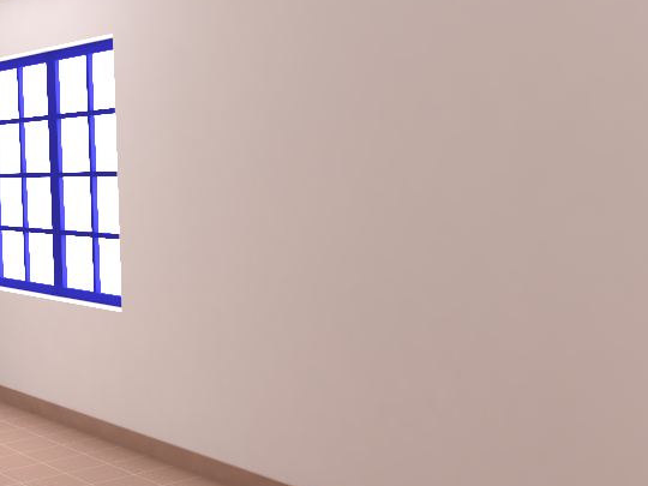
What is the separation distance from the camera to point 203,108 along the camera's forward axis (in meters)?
4.81

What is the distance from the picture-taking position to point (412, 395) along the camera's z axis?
13.0 ft

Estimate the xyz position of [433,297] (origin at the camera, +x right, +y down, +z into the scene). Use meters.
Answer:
(0.39, 0.19, 3.86)

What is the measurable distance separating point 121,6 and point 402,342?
2.40 m

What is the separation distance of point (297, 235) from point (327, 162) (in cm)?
35

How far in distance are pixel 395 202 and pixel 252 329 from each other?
40.9 inches

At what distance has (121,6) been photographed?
17.3 ft

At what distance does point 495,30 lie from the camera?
3578 millimetres

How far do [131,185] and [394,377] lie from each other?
1.95m

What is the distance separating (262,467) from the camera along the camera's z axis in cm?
466

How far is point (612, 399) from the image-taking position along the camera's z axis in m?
3.35

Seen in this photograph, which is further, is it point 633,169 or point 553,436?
point 553,436

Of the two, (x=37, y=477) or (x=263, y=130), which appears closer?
(x=263, y=130)

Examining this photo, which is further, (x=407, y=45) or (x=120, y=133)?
(x=120, y=133)

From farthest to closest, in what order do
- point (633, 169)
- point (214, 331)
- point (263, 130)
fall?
point (214, 331) > point (263, 130) > point (633, 169)

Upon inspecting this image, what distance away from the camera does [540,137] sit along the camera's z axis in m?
3.48

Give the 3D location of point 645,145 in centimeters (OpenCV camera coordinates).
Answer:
(94, -29, 321)

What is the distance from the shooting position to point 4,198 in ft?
22.3

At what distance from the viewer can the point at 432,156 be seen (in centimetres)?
382

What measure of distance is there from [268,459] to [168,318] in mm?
920

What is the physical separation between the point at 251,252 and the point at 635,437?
1.90m

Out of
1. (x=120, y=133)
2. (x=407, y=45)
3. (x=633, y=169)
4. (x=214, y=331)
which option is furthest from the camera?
(x=120, y=133)

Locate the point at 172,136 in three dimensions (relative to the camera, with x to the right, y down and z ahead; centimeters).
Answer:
(-72, -51, 501)
